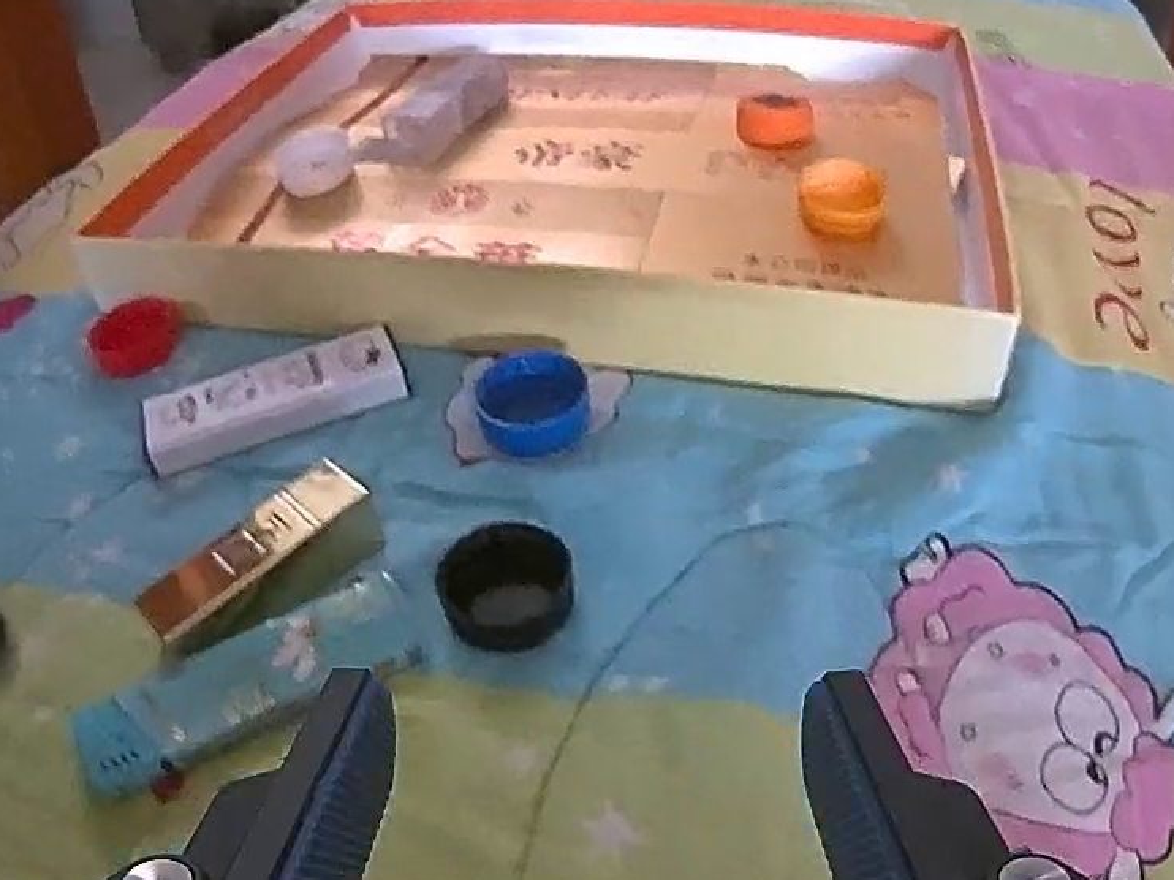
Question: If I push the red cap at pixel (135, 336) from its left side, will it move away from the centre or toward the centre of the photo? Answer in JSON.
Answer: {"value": "toward the centre"}

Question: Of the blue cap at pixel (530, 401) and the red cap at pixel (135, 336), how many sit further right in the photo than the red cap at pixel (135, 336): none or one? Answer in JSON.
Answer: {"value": "one"}

